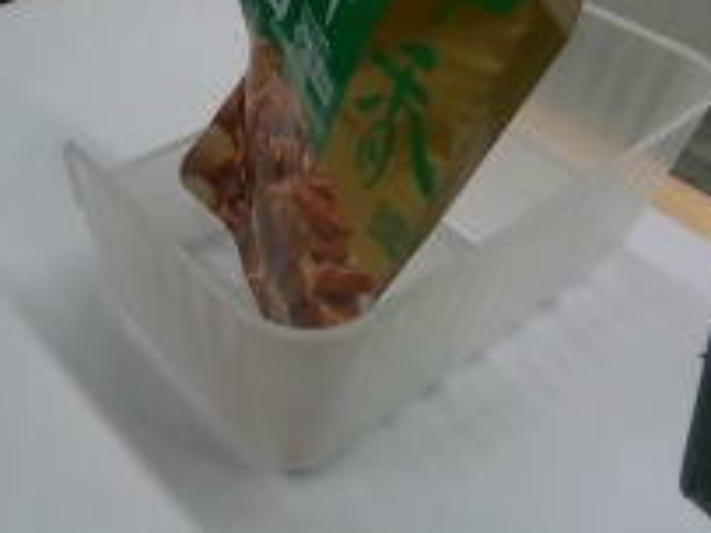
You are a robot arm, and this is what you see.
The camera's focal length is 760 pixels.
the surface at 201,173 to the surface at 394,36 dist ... 6.0 inches.
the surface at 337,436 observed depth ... 10.3 inches.
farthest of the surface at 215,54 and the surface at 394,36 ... The surface at 215,54.
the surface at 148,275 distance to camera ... 9.9 inches.
